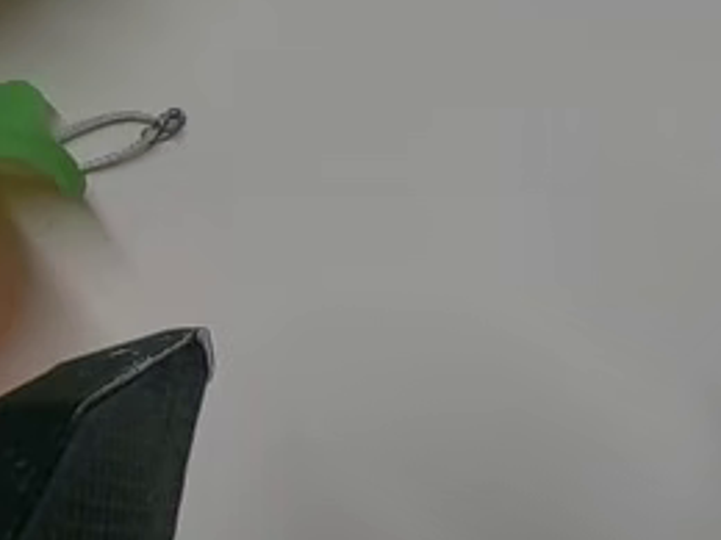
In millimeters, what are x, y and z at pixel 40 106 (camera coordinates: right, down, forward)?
(-57, -29, 204)

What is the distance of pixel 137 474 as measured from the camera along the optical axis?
0.285 feet

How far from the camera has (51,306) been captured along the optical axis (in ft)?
0.62

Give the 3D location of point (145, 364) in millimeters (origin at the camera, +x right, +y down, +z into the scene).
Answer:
(-17, 8, 90)

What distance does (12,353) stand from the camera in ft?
0.60

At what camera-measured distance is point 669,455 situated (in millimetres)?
170

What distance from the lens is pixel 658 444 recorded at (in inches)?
6.73

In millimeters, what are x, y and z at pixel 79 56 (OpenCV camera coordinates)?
(-54, -41, 219)

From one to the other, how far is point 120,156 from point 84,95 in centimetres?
1.7

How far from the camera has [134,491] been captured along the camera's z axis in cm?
8.6

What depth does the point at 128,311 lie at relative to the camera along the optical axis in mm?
187

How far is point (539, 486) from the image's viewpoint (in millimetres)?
163

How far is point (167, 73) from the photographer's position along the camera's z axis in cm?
21.8
